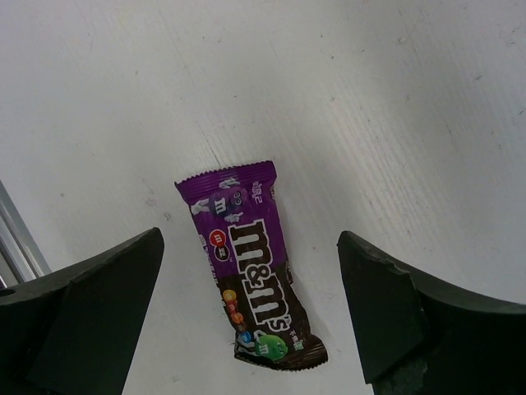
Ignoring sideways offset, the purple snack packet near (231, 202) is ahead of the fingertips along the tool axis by 41mm.
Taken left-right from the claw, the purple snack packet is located 13mm to the left.
